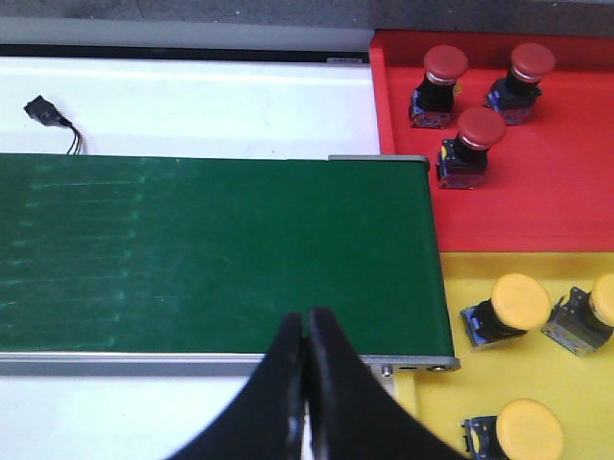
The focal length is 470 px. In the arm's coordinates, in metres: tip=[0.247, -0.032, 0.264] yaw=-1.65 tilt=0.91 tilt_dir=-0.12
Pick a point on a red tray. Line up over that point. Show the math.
Red tray: at (544, 196)
Going straight down, the gripper lands at: (300, 440)
Offset right in the picture ≈ 0.225 m
Offset up in the picture ≈ 0.205 m
Picture right, in the arm's axes = (cos(yaw), sin(yaw)) = (cos(-1.65), sin(-1.65)) = (-0.079, -0.997)
Picture up, in the arm's axes = (-sin(yaw), cos(yaw)) = (0.997, -0.079)
Move = offset right · picture right + offset up · picture up = 0.225 · (-0.079, -0.997) + 0.205 · (0.997, -0.079) = (0.187, -0.241) m
Goal = tip + move = (0.247, -0.032) + (0.187, -0.241) = (0.434, -0.273) m
Distance to move = √(0.187² + (-0.241)²) = 0.305 m
Already lined up (within 0.02 m)? 0.305 ≥ 0.02, so no
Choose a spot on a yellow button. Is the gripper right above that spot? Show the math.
Yellow button: at (530, 431)
Going straight down, the gripper lands at: (300, 440)
Offset right in the picture ≈ 0.130 m
Offset up in the picture ≈ 0.002 m
Picture right, in the arm's axes = (cos(yaw), sin(yaw)) = (cos(-1.65), sin(-1.65)) = (-0.079, -0.997)
Picture up, in the arm's axes = (-sin(yaw), cos(yaw)) = (0.997, -0.079)
Move = offset right · picture right + offset up · picture up = 0.130 · (-0.079, -0.997) + 0.002 · (0.997, -0.079) = (-0.008, -0.130) m
Goal = tip + move = (0.247, -0.032) + (-0.008, -0.130) = (0.239, -0.162) m
Distance to move = √((-0.008)² + (-0.130)²) = 0.130 m
Lined up (within 0.02 m)? 0.130 ≥ 0.02, so no
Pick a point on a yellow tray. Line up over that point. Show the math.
Yellow tray: at (533, 368)
Going straight down, the gripper lands at: (300, 440)
Offset right in the picture ≈ 0.178 m
Offset up in the picture ≈ 0.055 m
Picture right, in the arm's axes = (cos(yaw), sin(yaw)) = (cos(-1.65), sin(-1.65)) = (-0.079, -0.997)
Picture up, in the arm's axes = (-sin(yaw), cos(yaw)) = (0.997, -0.079)
Move = offset right · picture right + offset up · picture up = 0.178 · (-0.079, -0.997) + 0.055 · (0.997, -0.079) = (0.041, -0.182) m
Goal = tip + move = (0.247, -0.032) + (0.041, -0.182) = (0.288, -0.214) m
Distance to move = √(0.041² + (-0.182)²) = 0.187 m
Already lined up (within 0.02 m)? 0.187 ≥ 0.02, so no
